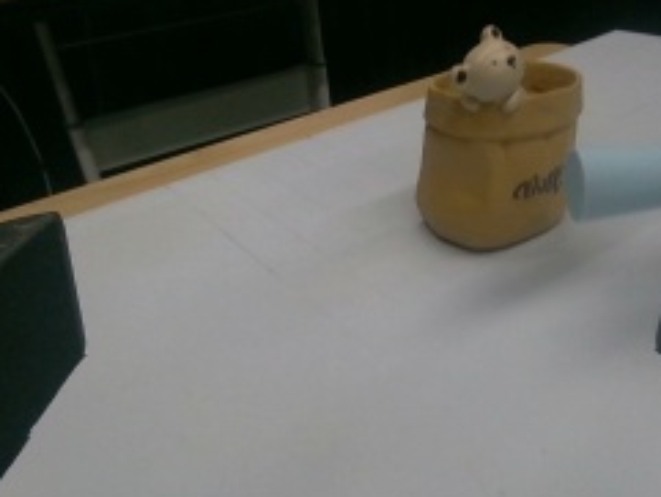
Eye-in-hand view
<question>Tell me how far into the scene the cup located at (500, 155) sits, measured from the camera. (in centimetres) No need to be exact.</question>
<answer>about 28 centimetres</answer>
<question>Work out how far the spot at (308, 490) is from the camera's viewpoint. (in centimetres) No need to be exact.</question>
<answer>about 19 centimetres</answer>
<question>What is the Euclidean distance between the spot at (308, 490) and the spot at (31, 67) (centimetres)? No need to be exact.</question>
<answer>about 157 centimetres</answer>
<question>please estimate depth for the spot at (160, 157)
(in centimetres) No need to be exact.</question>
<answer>about 176 centimetres</answer>
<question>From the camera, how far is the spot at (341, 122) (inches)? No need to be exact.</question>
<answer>about 22 inches</answer>
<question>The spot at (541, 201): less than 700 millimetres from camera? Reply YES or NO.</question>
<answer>YES</answer>
